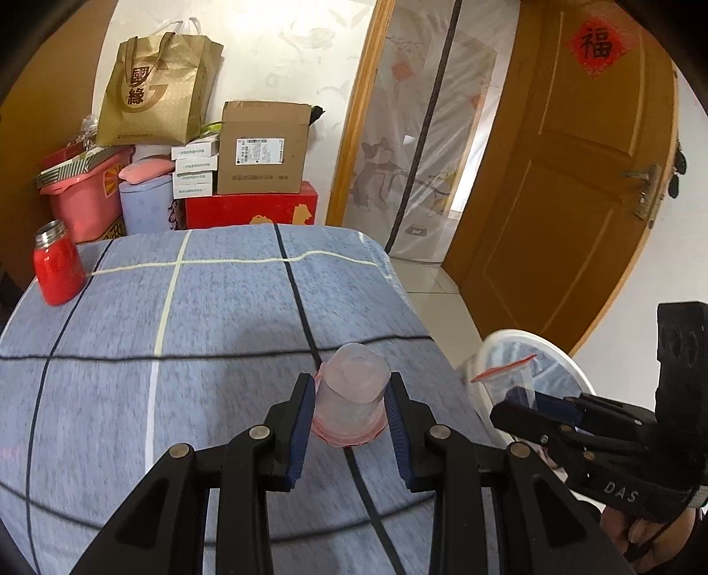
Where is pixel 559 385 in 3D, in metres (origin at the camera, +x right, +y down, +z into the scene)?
(0.343, 0.126, 0.338)

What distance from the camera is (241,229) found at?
0.425 metres

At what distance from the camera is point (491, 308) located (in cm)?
112.3

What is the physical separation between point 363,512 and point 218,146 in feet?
2.626

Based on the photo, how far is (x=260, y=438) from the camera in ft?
0.246

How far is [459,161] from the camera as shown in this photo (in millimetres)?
1210

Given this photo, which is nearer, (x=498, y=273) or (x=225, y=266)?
(x=225, y=266)

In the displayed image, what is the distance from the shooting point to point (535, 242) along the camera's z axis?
856mm

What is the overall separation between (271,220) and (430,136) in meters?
0.915

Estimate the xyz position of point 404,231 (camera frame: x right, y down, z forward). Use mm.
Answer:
(297, -428, 1448)

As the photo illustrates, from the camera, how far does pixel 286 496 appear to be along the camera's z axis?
15.2 centimetres

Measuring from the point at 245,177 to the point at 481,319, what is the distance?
3.771 ft

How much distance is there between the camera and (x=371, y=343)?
278 millimetres

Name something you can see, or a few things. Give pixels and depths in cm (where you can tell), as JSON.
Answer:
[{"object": "pink tub", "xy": [84, 194]}, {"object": "cardboard box", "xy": [263, 147], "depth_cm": 60.5}, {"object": "red paper charm", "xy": [597, 43]}, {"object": "bed", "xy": [212, 335], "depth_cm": 24.6}, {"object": "wooden door", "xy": [571, 186]}, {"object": "gold paper bag", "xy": [155, 89]}]

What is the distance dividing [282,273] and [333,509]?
0.281 metres

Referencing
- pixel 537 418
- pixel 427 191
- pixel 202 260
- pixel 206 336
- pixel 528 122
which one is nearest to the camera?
pixel 537 418

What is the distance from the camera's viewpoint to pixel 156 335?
22.4 centimetres

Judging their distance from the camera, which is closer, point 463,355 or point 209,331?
point 209,331
